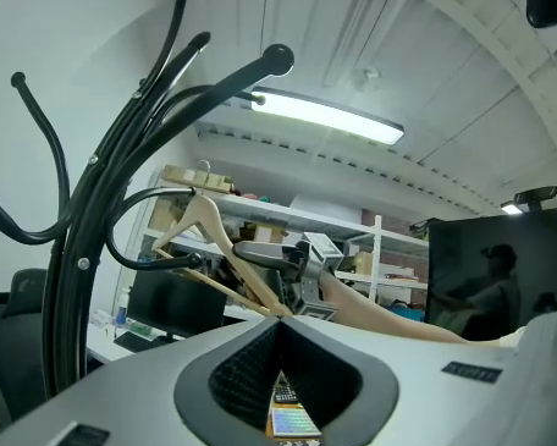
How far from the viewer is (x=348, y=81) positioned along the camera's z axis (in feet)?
4.166

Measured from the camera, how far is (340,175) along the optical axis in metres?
2.360

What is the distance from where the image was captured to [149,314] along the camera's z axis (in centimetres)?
94.4

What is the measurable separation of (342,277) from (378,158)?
153.5cm

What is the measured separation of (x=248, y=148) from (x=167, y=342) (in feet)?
7.171

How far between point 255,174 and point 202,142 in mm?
829

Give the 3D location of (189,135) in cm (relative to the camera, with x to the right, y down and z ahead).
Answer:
(-102.3, -101.3, 189.5)

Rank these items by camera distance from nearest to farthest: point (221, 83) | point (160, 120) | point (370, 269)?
point (221, 83) → point (160, 120) → point (370, 269)

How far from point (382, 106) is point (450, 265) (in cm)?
149.9

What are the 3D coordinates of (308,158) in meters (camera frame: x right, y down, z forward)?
(0.396, -0.862, 2.354)

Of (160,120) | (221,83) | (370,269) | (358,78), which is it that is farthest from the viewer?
(370,269)

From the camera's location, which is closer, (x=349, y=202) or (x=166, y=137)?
(x=166, y=137)

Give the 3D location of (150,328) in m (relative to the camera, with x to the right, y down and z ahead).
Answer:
(-0.873, 0.722, 1.024)

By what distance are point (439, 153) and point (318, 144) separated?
1492 millimetres

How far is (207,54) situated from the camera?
120.2 centimetres

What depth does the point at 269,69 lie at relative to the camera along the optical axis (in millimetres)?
103

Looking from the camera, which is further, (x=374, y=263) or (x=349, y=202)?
(x=349, y=202)

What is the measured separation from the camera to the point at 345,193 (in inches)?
94.04

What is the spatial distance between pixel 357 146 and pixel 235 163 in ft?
4.891

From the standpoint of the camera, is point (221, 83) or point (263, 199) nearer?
point (221, 83)

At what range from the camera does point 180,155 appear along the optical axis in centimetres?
180.2

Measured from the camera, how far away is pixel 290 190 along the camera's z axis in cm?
260.2

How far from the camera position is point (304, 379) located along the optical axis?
8.0 cm
